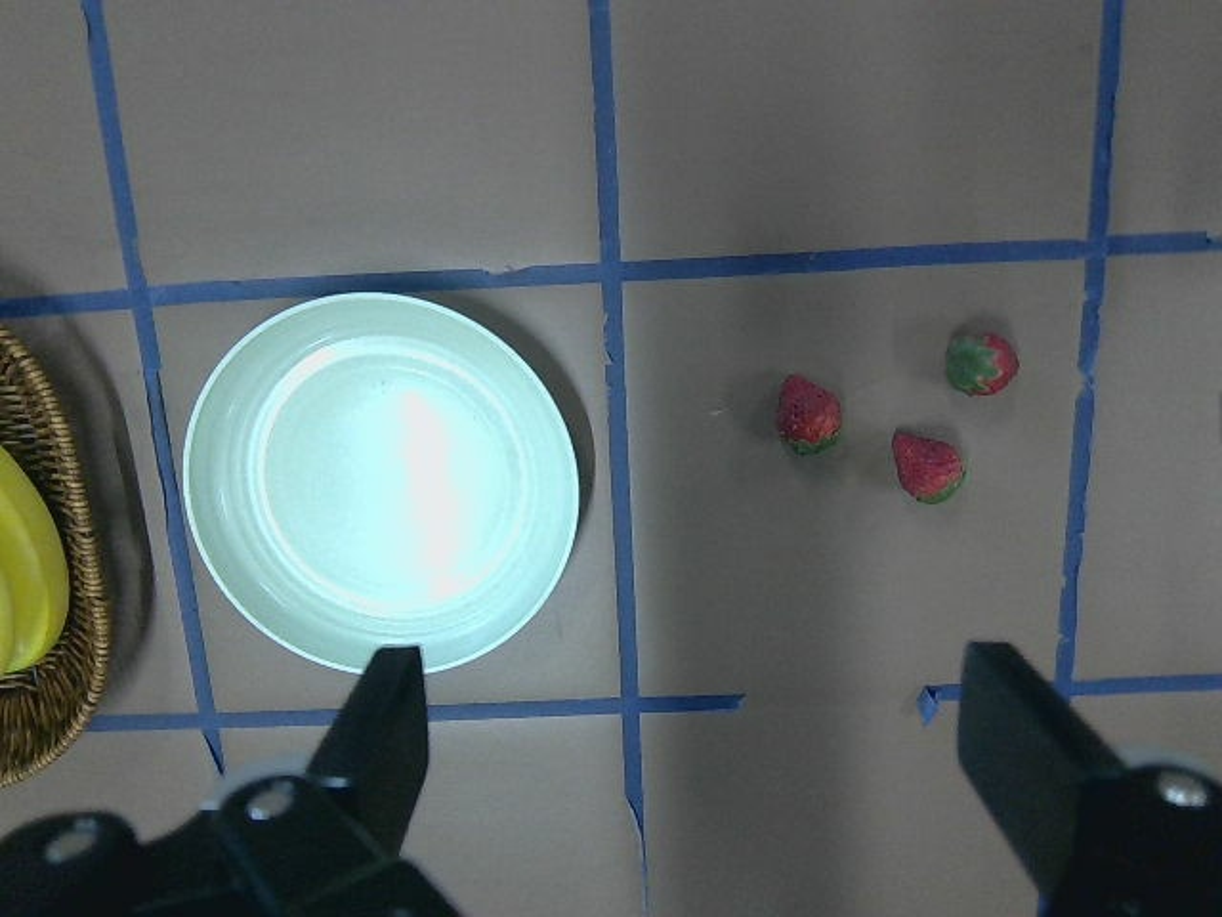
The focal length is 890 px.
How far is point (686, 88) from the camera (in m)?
0.423
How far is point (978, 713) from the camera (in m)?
0.138
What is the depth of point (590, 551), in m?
0.475
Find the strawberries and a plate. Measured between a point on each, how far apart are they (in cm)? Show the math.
Strawberries: at (928, 465), depth: about 43.7 cm
Plate: at (382, 476), depth: about 46.0 cm
Difference in the image plane: about 27.3 cm
Depth difference = 46.0 - 43.7 = 2.3 cm
Straight-line distance = sqrt(difference in the image plane^2 + depth difference^2) = sqrt(27.3^2 + 2.3^2) = 27.4 cm
